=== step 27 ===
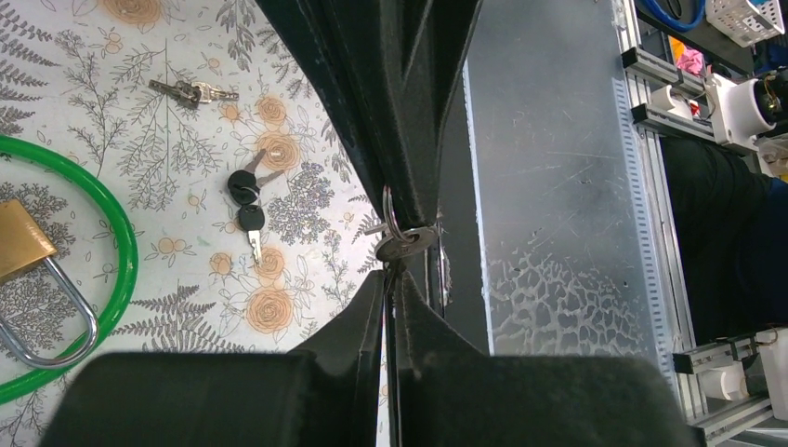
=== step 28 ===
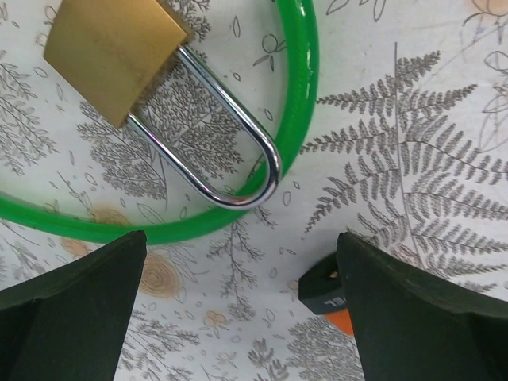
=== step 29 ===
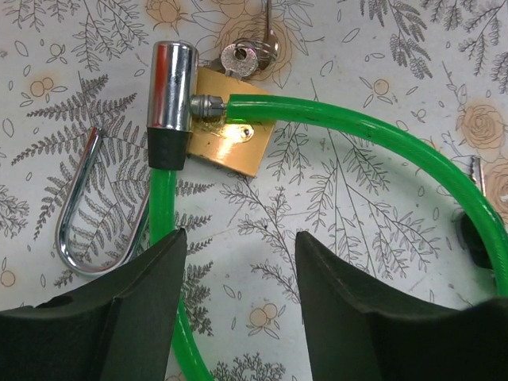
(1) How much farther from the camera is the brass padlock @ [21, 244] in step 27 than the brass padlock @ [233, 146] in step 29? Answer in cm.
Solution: 8.6 cm
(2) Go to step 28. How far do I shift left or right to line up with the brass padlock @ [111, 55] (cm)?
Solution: 5.2 cm left
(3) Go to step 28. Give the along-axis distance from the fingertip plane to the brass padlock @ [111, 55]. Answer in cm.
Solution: 4.9 cm
